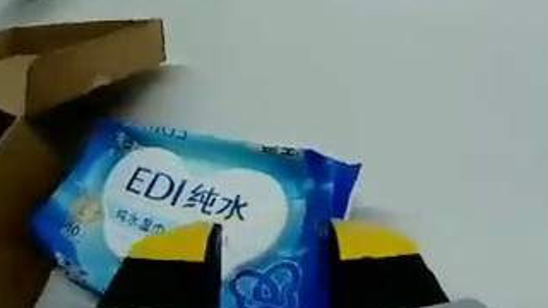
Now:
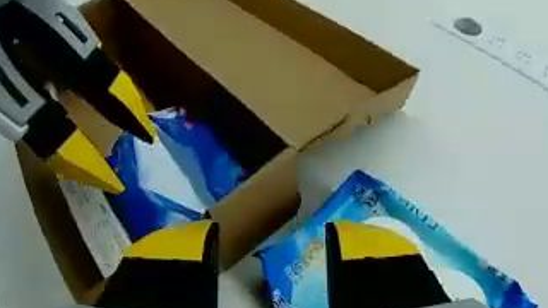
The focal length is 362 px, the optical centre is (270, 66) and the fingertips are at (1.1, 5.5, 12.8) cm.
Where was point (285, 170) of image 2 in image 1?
[19, 139]
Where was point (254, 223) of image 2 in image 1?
[18, 196]
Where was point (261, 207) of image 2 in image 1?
[16, 180]
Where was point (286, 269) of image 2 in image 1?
[63, 231]
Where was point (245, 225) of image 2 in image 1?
[10, 199]
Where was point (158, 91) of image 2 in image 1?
out of view
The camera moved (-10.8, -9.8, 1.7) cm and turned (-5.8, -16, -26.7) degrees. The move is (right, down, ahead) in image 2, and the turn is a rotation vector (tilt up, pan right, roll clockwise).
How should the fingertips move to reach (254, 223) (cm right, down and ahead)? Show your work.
Match in image 1: (18, 196)
Lens distortion: noticeable, but triangulation still works here
Corrected for the turn = (18, 196) rotated by (5.8, 16, 26.7) degrees = (129, 56)
Disparity in y = 56 - 223 = -167 px
Pixels from centre = 56 - 66 = -10 px
Depth = (focal length × move down - pixels from centre × move ahead) / disparity = (362 × (-9.8) - (-10) × 1.7) / (-167) = (-3547.6 - (-17)) / (-167) = -3530.6 / (-167) = 21.1 cm
Right of the camera ≈ -1.0 cm
Down from the camera ≈ 9.9 cm
From the fingertips = (right, down, depth) - fingertips = (-1.0, 9.9, 21.1) - (1.1, 5.5, 12.8) = (-2.1, 4.4, 8.3) cm
Would closing now pinch that exact spot? no
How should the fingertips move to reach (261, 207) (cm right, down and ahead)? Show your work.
Match in image 1: (16, 180)
Lens distortion: noticeable, but triangulation still works here
Corrected for the turn = (16, 180) rotated by (5.8, 16, 26.7) degrees = (132, 44)
Disparity in y = 44 - 207 = -163 px
Pixels from centre = 44 - 66 = -22 px
Depth = (focal length × move down - pixels from centre × move ahead) / disparity = (362 × (-9.8) - (-22) × 1.7) / (-163) = (-3547.6 - (-37.4)) / (-163) = -3510.2 / (-163) = 21.5 cm
Right of the camera ≈ -0.6 cm
Down from the camera ≈ 8.9 cm
From the fingertips = (right, down, depth) - fingertips = (-0.6, 8.9, 21.5) - (1.1, 5.5, 12.8) = (-1.7, 3.4, 8.7) cm
Would closing now pinch that exact spot? no
